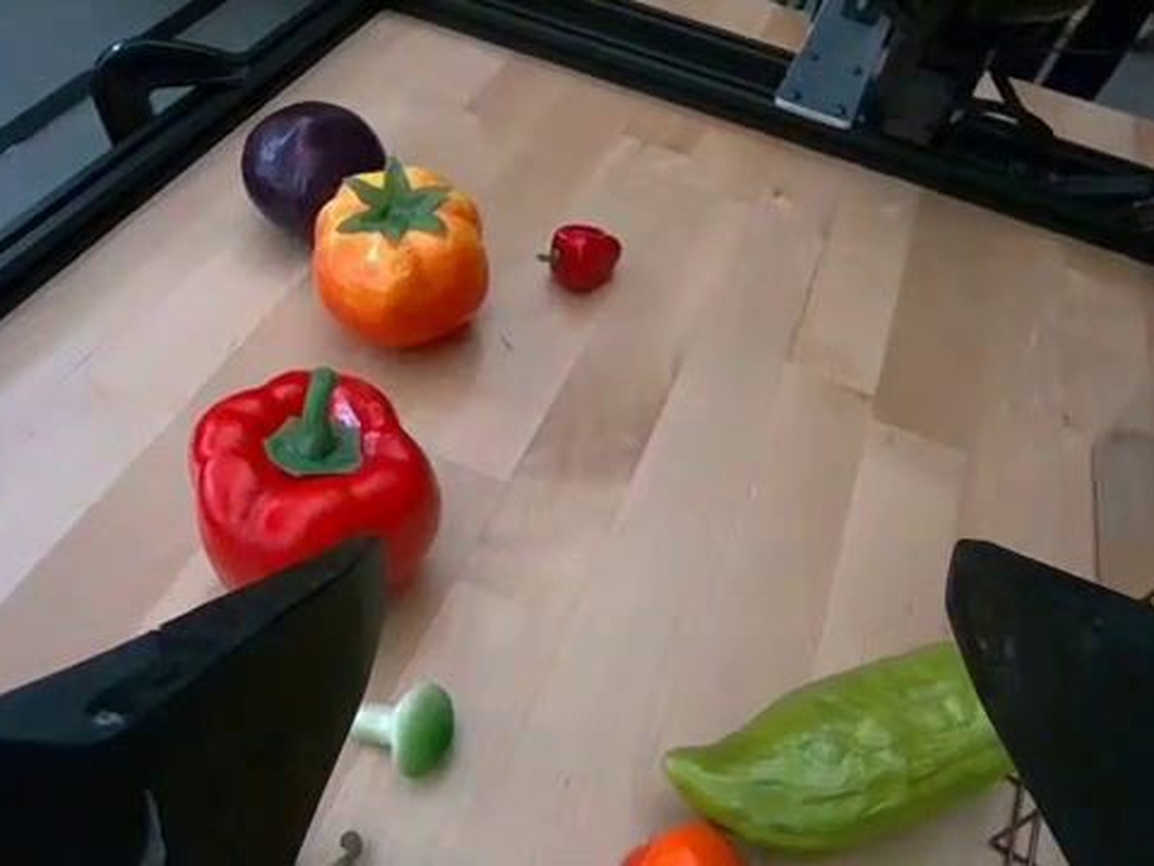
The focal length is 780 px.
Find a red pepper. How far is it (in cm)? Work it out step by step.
Pixel: (316, 470)
Edge pixels: (193, 481), (436, 481)
Size in pixels = 436 - 193 = 243 px
True size: about 7.1 cm
Depth = focal length * true size / size in pixels = 780 * 7.1 / 243 = 22.8 cm
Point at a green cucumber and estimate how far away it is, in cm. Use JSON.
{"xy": [845, 758], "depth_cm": 23.5}
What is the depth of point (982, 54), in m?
0.436
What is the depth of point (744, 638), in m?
0.297
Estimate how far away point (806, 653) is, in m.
0.297
